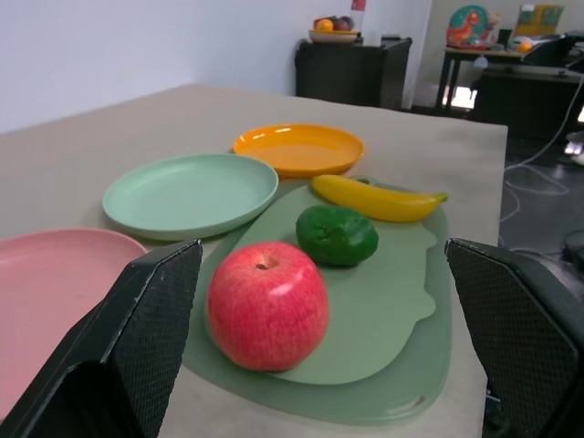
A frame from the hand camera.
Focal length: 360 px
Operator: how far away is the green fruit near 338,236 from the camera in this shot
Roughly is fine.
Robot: around 0.30 metres
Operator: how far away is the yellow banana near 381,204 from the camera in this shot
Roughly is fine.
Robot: around 0.38 metres
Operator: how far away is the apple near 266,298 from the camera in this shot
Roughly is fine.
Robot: around 0.20 metres
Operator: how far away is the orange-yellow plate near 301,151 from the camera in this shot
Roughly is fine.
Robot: around 0.56 metres
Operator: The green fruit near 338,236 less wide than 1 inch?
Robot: no
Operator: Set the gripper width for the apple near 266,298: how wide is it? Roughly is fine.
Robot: around 0.07 metres
